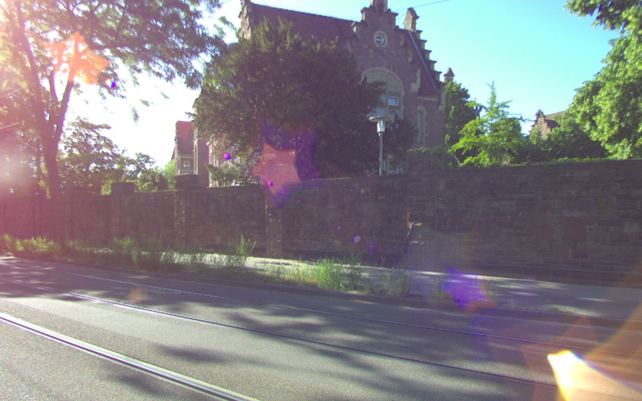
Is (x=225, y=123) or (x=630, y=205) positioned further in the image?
(x=225, y=123)

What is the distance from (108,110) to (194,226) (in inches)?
326

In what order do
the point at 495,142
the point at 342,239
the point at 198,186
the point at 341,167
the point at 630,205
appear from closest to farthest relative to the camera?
the point at 630,205
the point at 342,239
the point at 198,186
the point at 341,167
the point at 495,142

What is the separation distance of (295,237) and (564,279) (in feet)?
22.9

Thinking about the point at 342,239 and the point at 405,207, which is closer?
the point at 405,207

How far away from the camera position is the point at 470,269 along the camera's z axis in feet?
31.9

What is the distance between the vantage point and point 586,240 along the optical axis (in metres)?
8.50

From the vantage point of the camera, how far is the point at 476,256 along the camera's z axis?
9787 millimetres

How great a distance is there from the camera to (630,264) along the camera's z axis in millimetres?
8080

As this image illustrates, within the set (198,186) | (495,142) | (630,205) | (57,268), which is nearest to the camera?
(630,205)

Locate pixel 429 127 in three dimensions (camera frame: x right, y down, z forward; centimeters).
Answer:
(925, -604, 3797)

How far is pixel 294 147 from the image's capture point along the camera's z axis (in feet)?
70.4

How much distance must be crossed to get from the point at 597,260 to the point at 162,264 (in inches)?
377

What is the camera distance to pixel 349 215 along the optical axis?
38.8 feet

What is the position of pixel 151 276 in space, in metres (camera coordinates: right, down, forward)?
(-4.23, 1.84, 10.93)

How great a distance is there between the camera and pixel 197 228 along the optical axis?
15.8 meters

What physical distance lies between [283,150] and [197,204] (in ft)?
20.4

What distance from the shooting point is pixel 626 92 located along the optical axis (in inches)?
579

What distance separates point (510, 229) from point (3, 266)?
14.9 m

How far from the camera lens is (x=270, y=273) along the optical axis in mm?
9712

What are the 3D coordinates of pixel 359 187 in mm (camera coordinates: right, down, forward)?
(1013, -324, 11629)

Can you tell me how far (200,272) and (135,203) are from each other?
921 cm

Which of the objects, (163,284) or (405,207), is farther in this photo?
(405,207)
